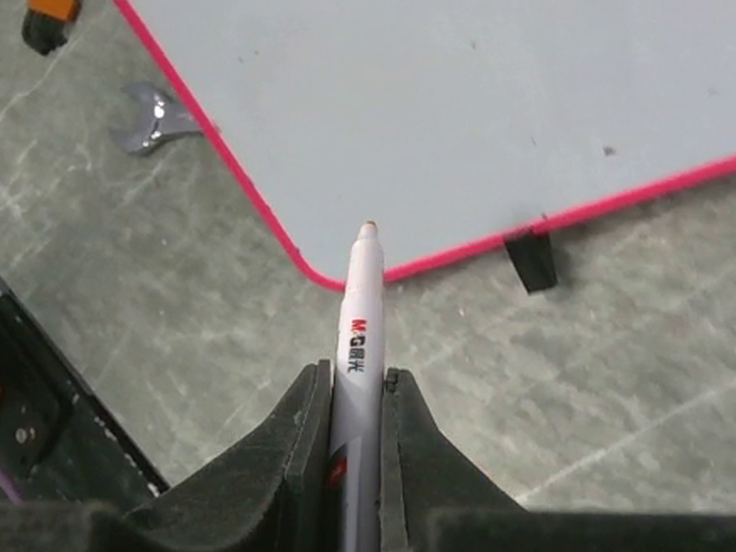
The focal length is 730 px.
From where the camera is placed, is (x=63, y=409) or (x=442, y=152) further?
(x=63, y=409)

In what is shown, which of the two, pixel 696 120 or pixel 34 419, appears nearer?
pixel 696 120

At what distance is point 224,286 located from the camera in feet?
1.45

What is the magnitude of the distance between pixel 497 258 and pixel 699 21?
0.14 m

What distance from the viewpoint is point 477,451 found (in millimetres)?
351

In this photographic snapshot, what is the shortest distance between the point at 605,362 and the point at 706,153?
0.10 m

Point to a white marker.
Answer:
(359, 297)

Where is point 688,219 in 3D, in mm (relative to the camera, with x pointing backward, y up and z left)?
(-308, 24, -137)

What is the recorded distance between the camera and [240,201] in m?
0.44

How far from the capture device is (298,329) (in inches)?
16.18

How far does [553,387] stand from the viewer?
13.14 inches

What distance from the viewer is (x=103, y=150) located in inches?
19.91

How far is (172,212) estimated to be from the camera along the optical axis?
46.7cm

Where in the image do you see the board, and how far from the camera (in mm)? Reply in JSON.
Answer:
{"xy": [605, 44], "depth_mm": 269}

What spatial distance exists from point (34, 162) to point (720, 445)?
48.8 centimetres

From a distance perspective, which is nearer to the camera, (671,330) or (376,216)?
(671,330)

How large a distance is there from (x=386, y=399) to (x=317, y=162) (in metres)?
0.23

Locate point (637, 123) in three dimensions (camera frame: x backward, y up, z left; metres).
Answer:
(-0.279, 0.058, -0.104)

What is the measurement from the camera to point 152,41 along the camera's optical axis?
33.0cm
